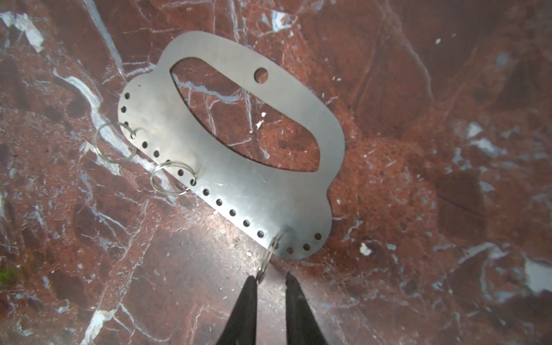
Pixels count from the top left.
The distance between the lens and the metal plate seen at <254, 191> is 11.4 cm.
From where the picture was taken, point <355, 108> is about 10.0 cm away.
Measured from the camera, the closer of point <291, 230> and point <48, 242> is point <291, 230>.
